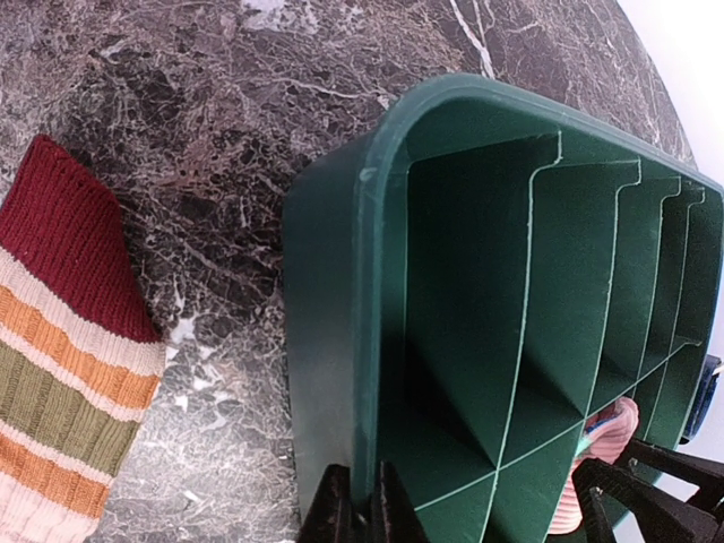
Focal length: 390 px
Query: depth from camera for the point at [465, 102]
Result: 7.2cm.
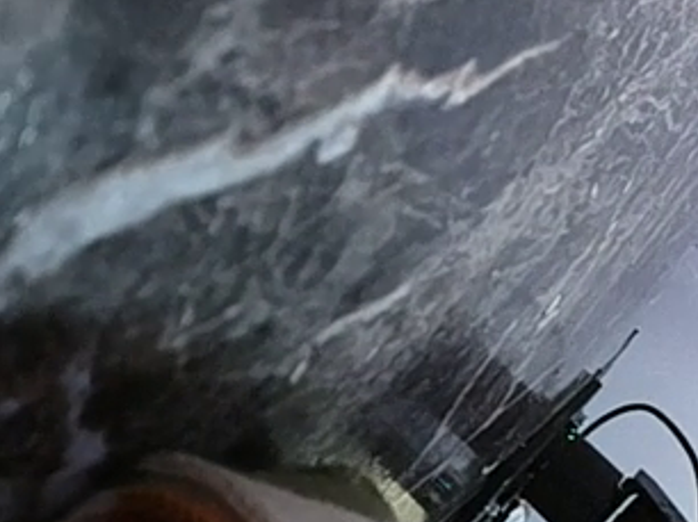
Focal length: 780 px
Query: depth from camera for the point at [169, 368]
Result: 6.6cm.
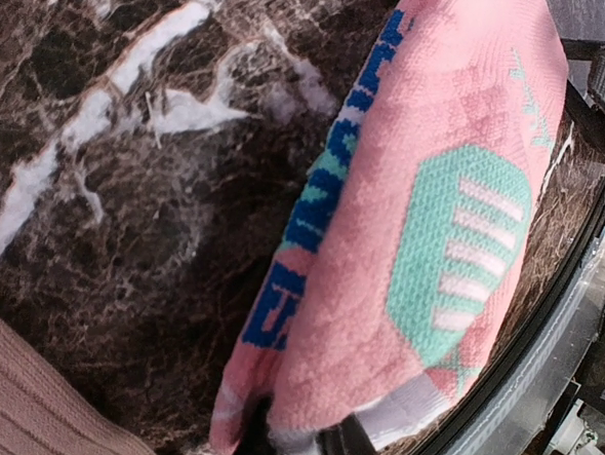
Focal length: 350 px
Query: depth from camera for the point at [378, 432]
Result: 7.8cm.
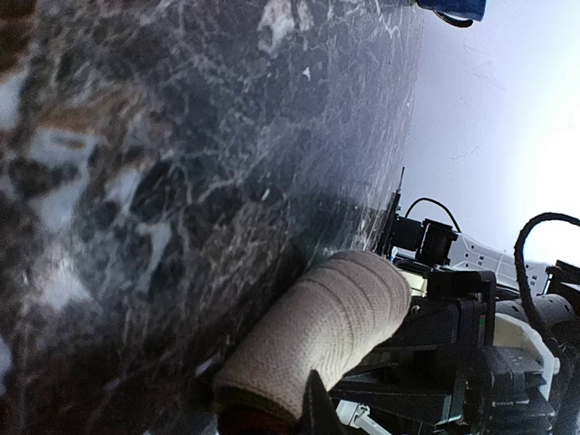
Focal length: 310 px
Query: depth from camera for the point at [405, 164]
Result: 73.2cm.
